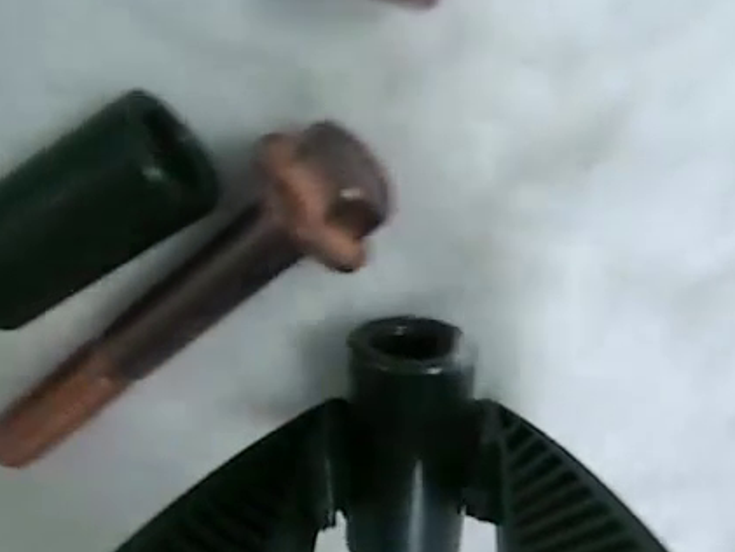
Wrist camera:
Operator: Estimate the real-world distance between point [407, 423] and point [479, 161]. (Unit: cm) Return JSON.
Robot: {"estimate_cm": 4.0}
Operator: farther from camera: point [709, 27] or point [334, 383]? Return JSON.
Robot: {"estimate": "point [334, 383]"}
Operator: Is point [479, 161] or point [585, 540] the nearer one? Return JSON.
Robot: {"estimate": "point [585, 540]"}
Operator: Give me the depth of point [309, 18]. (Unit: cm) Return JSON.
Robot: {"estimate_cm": 11.2}
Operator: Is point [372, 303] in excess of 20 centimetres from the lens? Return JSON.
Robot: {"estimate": false}
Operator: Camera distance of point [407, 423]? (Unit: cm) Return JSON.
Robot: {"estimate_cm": 11.5}
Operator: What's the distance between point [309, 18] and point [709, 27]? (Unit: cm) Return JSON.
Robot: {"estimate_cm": 5.5}
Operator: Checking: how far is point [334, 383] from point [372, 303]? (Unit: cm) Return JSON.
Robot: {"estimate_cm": 1.7}
